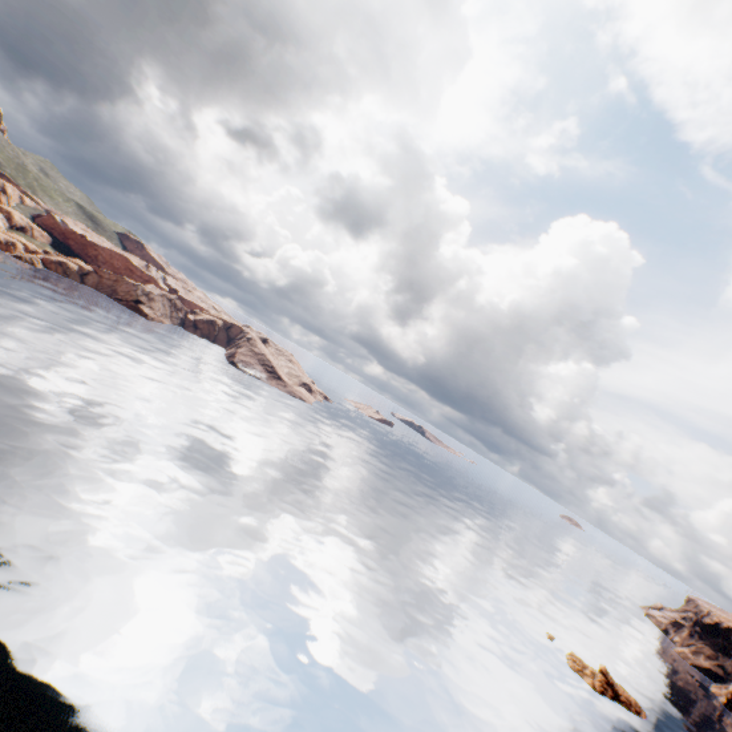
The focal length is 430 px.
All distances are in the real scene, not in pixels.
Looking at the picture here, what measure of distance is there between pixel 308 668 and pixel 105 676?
1346cm

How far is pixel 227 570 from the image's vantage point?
35.1 m

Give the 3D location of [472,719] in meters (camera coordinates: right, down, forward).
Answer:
(8.76, 29.08, 33.97)

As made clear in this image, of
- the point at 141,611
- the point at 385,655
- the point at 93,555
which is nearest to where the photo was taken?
the point at 141,611

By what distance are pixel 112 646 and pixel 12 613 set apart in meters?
5.27

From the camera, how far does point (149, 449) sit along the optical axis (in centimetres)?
4804

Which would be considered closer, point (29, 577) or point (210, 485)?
point (29, 577)

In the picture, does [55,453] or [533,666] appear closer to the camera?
[55,453]

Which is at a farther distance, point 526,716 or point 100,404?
point 100,404

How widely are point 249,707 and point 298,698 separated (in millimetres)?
3777

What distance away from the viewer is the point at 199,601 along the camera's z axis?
30.2 m

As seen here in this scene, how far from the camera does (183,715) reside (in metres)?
21.9

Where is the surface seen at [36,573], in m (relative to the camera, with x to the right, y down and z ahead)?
(-19.50, 12.40, 25.23)

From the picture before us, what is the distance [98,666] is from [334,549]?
30.1m

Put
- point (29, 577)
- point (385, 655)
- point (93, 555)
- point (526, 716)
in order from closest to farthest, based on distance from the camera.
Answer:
point (29, 577) → point (93, 555) → point (385, 655) → point (526, 716)

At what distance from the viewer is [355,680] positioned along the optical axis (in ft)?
102

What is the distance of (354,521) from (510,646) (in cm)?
2510

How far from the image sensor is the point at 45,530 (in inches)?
1129

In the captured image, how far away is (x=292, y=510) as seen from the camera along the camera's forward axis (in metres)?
53.6

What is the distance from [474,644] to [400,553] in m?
16.0

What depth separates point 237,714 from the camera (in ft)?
77.2

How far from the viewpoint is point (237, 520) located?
43863mm

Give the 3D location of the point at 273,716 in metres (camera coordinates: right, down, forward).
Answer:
(-5.43, 20.71, 24.57)
